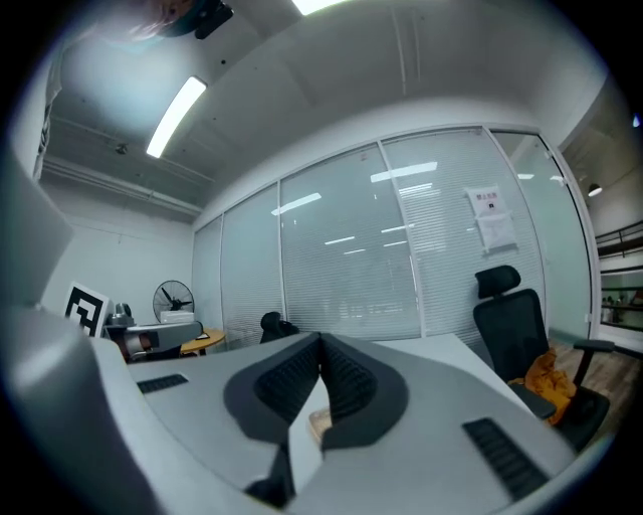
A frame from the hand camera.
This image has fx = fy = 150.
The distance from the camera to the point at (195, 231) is eight feet.
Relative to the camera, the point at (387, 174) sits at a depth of four feet.
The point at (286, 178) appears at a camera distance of five feet.
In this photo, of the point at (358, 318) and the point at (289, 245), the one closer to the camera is the point at (358, 318).
